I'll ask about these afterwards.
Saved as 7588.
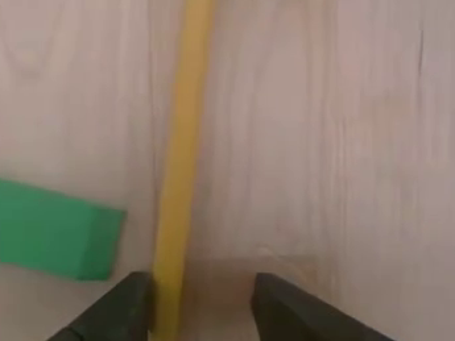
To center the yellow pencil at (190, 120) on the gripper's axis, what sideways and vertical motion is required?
Shift it 0.005 metres left and 0.042 metres up.
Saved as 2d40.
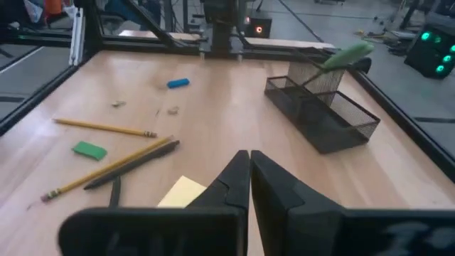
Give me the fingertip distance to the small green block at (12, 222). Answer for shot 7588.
Something like 0.051 metres.
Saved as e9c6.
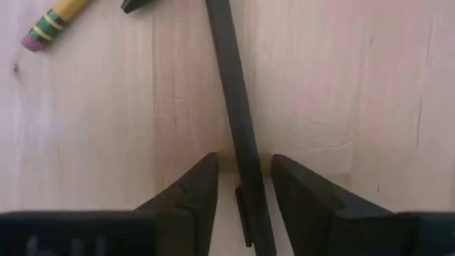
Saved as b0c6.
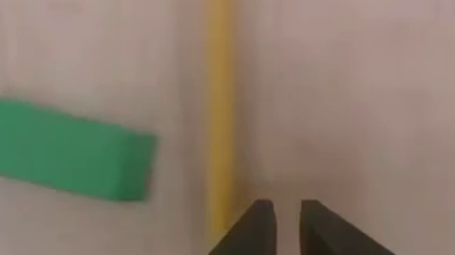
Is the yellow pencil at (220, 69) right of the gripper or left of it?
Left, I think.
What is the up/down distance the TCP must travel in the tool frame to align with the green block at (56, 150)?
Shift 0.015 metres up to line up.
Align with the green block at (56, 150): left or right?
Left for the green block at (56, 150).
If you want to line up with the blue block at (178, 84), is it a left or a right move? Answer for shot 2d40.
Left!
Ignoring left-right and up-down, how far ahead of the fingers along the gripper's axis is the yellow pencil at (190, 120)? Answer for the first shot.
0.008 metres ahead.
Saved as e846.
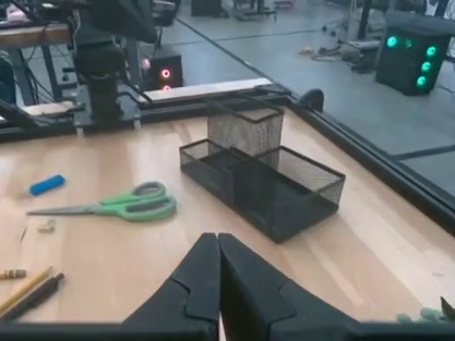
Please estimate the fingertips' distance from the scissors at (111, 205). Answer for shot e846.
0.368 metres.
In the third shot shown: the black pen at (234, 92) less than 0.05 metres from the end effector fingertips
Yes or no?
Yes.
